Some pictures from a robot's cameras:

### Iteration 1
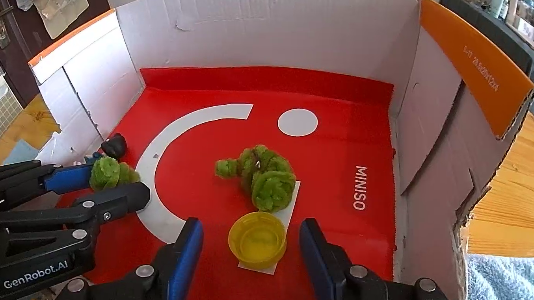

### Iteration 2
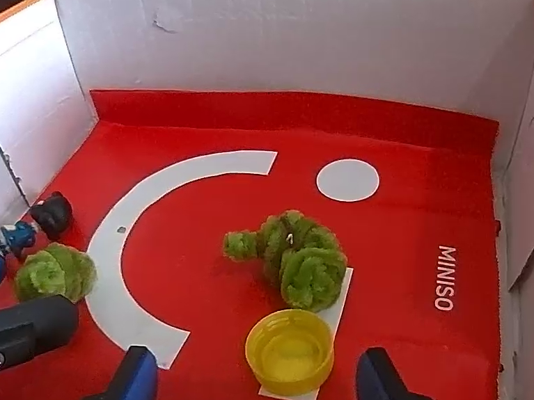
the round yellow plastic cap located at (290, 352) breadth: 3.0 cm
